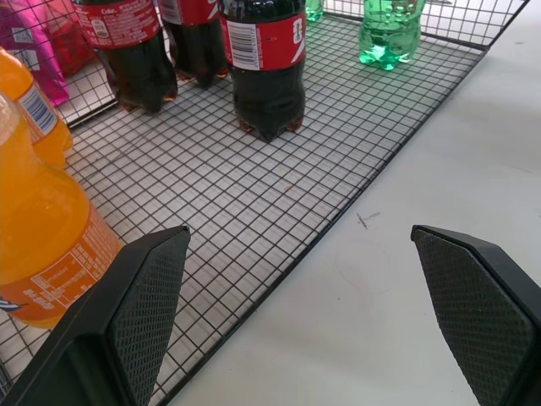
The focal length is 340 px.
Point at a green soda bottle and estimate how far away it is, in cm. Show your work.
Position in the image: (390, 35)
Endpoints: (361, 28), (419, 37)
Apparent size = √((419 − 361)² + (37 − 28)²) = 59 px
Actual size ≈ 5.9 cm
Distance from the camera = focal length × actual size ÷ apparent size = 340 × 5.9 ÷ 59 = 34.0 cm
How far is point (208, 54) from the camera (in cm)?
32.0
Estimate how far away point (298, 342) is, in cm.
17.7
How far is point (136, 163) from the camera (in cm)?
28.1
